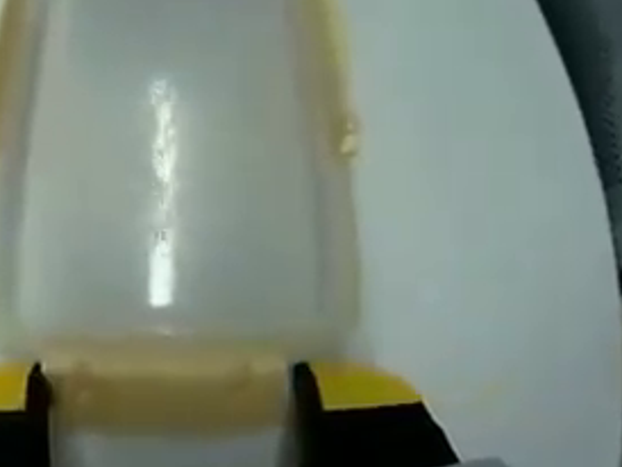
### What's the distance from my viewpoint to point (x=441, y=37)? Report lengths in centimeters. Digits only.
17.9

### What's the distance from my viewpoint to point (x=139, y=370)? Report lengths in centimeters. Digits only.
11.1

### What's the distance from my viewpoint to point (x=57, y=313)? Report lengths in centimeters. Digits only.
12.0

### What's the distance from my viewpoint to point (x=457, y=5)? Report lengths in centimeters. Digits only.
18.7

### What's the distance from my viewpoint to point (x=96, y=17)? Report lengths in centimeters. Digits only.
14.2

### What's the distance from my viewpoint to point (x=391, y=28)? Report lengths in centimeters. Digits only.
17.3

